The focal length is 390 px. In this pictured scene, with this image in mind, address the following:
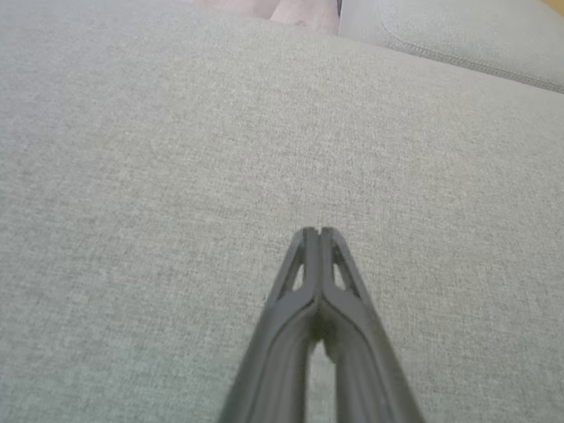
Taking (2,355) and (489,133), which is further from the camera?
(489,133)

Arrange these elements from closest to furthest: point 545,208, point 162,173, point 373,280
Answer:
1. point 373,280
2. point 162,173
3. point 545,208

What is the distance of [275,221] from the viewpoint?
0.187 meters

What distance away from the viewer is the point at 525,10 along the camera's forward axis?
768mm

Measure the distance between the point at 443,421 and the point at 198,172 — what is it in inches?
6.10

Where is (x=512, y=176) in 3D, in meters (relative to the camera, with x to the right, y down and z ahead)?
(0.149, -0.023, 0.240)

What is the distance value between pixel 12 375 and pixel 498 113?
13.60 inches

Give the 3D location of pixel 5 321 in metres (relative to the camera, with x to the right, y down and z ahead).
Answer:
(-0.098, 0.039, 0.144)

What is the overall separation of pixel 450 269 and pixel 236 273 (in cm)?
10.1

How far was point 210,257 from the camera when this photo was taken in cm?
17.0

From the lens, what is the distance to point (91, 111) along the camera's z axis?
0.225m

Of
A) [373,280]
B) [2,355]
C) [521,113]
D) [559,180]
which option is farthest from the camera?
[521,113]

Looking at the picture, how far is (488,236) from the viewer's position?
199 mm

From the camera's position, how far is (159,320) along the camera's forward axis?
0.151 m

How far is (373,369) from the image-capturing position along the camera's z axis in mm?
64

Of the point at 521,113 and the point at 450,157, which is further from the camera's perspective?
the point at 521,113

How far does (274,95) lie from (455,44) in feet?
1.468

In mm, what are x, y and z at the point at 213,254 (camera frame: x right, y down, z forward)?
(-29, 18, 171)

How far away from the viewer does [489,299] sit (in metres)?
0.174

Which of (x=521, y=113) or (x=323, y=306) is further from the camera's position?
(x=521, y=113)

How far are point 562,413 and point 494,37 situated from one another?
24.58 inches

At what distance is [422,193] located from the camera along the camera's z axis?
214 millimetres

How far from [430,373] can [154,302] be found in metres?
0.111
